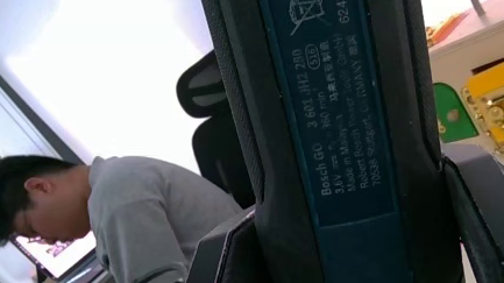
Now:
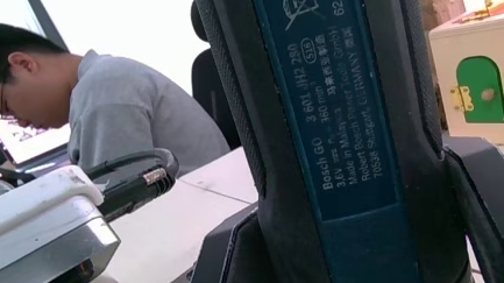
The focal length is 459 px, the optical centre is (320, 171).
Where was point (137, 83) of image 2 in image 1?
[144, 177]
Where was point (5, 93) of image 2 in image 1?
[28, 218]
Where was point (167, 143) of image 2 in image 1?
[184, 226]
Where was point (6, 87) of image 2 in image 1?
[28, 213]
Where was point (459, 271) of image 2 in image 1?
on the gripper
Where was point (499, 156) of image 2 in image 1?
on the gripper
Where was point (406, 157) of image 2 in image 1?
on the gripper
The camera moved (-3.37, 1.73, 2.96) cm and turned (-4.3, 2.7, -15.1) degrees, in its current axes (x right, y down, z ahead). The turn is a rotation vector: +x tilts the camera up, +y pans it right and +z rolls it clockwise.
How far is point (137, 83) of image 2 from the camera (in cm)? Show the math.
Match in image 1: (144, 177)
Lens distortion: small
Corrected for the turn = (144, 177) rotated by (4.3, -2.7, 15.1) degrees = (127, 93)
Shift in x = 127 - 137 = -10 px
Pixels from centre = 127 - 320 = -193 px
Depth = (focal length × move right - pixels from centre × move ahead) / shift = (459 × (-3.37) - (-193) × 2.96) / (-10) = (-1546.83 - (-571.28)) / (-10) = -975.55 / (-10) = 97.6 cm
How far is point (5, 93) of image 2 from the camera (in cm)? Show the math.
Match in image 1: (28, 218)
Lens distortion: small
Corrected for the turn = (28, 218) rotated by (4.3, -2.7, 15.1) degrees = (-1, 102)
Shift in y = 102 - 93 = 9 px, too small to triangulate
Depth ≈ 107.0 cm
